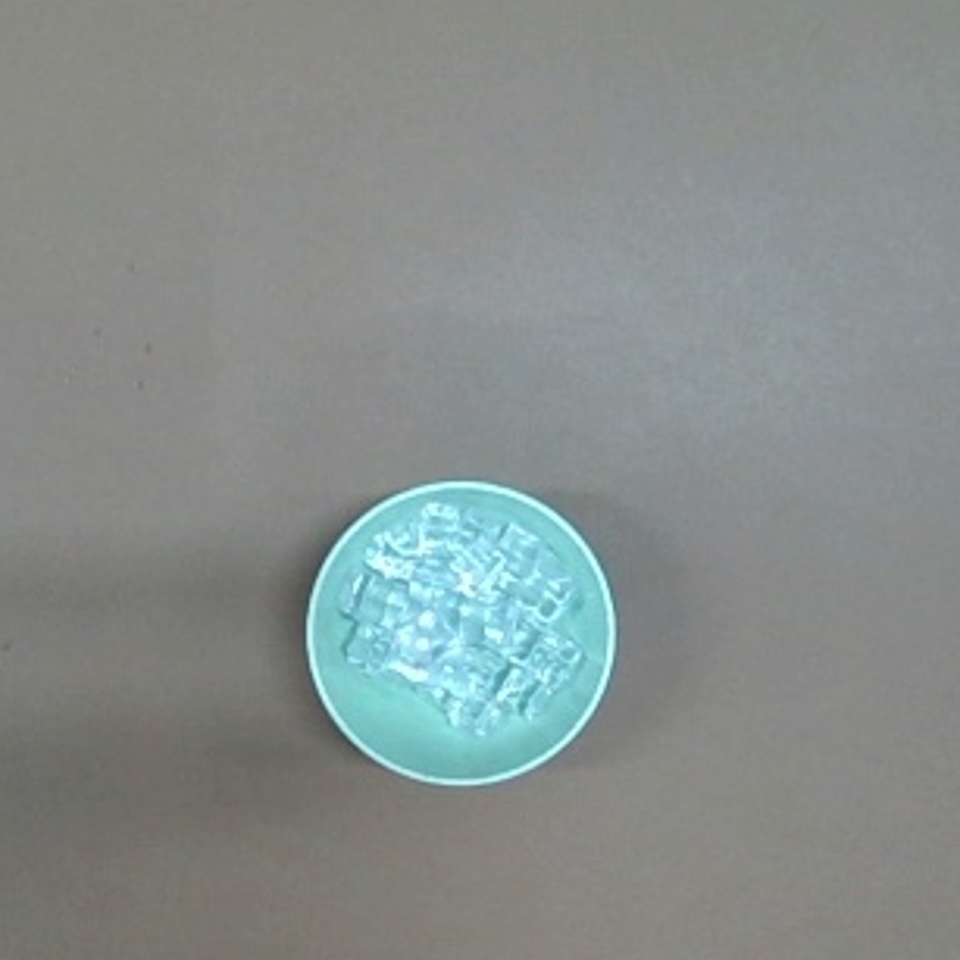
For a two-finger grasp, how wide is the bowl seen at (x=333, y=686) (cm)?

13.7 centimeters

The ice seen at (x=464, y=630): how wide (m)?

0.109 meters

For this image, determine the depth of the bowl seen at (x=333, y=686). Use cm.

54.5 centimeters

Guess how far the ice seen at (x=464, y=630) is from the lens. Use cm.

55.8 centimeters

